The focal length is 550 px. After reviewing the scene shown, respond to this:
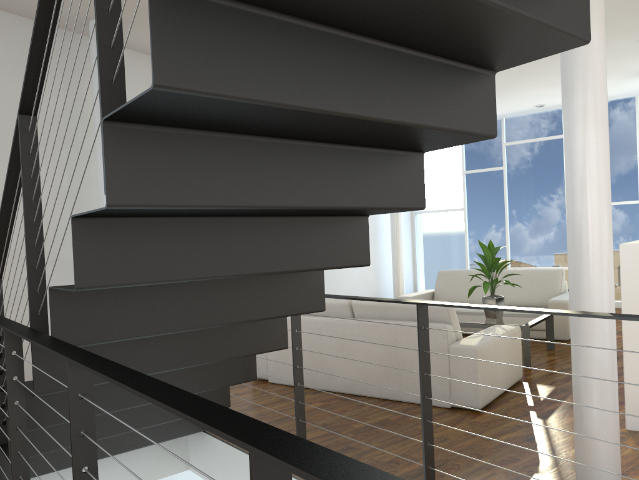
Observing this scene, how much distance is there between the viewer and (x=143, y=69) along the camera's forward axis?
4.18 m

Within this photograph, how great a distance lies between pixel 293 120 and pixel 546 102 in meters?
6.06

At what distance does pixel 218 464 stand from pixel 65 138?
2.34m

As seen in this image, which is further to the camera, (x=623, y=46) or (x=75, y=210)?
(x=623, y=46)

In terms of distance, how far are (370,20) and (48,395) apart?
63.2 inches

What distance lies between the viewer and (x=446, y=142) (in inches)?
57.8

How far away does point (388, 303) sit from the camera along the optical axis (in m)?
3.19

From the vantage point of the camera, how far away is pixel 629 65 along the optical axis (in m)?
5.06

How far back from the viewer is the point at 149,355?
1.85 metres

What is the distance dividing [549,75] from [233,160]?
16.2ft

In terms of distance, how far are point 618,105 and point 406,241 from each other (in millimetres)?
3024

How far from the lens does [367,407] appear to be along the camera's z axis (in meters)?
3.03

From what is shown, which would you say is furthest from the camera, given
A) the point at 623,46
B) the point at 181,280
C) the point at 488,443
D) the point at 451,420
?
the point at 623,46

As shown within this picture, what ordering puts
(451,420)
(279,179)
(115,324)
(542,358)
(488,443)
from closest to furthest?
(279,179), (115,324), (488,443), (451,420), (542,358)

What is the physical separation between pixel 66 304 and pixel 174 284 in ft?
1.00

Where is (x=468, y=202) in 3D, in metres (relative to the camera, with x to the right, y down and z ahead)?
(2.01, -0.70, 7.44)

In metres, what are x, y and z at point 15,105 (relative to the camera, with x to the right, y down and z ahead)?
(-1.87, -0.91, 3.39)

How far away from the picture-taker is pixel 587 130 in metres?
1.92

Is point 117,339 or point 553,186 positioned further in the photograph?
point 553,186

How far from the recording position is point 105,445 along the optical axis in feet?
8.11

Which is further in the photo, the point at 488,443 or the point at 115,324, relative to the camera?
the point at 488,443

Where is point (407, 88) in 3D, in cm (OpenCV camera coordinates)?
(19, -36, 122)

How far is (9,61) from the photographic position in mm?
3370
